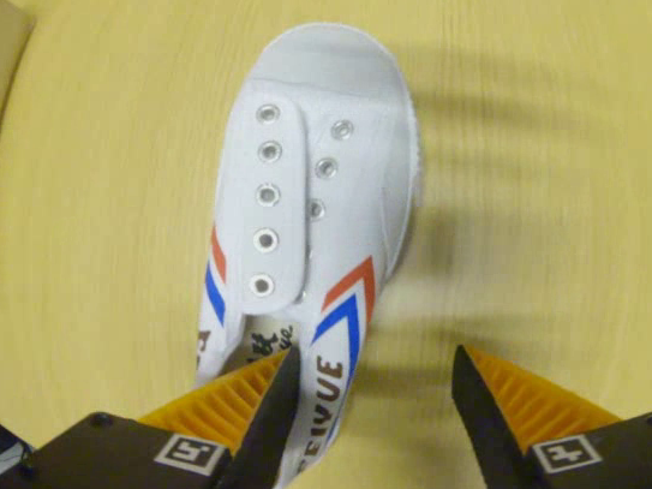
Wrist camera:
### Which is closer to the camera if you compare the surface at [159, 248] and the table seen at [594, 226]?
The table seen at [594, 226].

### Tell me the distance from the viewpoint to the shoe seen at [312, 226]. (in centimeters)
14.4 centimeters.

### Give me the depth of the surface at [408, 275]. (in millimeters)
167 millimeters.

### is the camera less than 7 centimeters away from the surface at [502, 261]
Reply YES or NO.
NO.

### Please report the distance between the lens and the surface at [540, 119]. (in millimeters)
164 millimeters.

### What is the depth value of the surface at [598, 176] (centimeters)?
15.9 centimeters.

